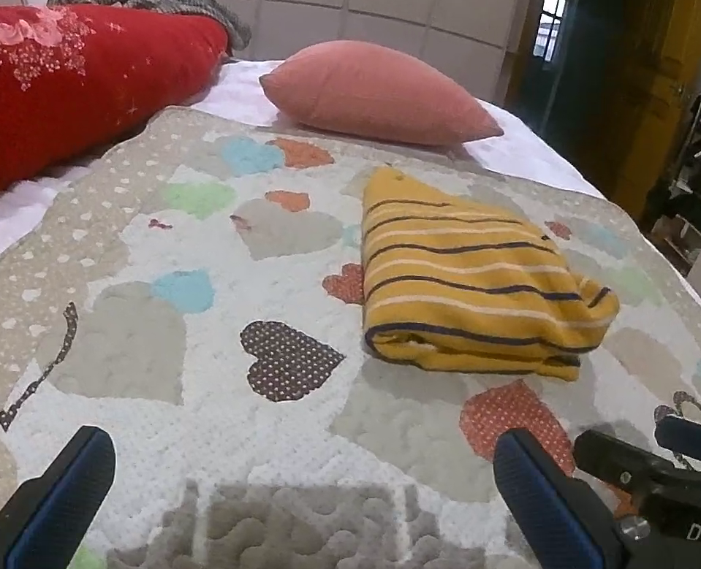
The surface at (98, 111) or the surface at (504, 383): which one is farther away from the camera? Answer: surface at (98, 111)
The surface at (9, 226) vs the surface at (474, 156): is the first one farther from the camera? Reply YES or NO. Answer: NO.
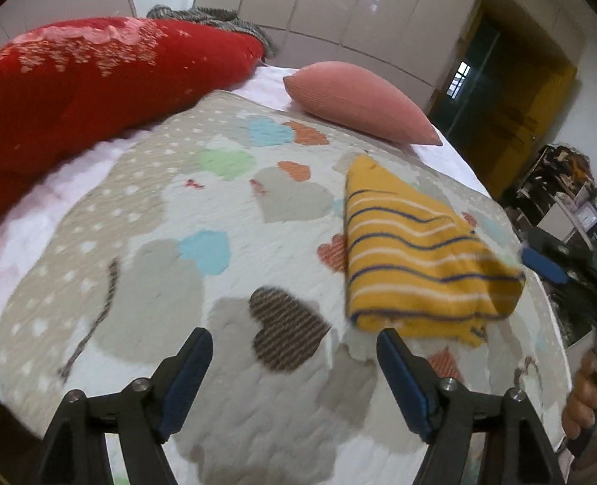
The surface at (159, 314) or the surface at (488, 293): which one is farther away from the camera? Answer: surface at (488, 293)
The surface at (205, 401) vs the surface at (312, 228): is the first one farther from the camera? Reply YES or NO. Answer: NO.
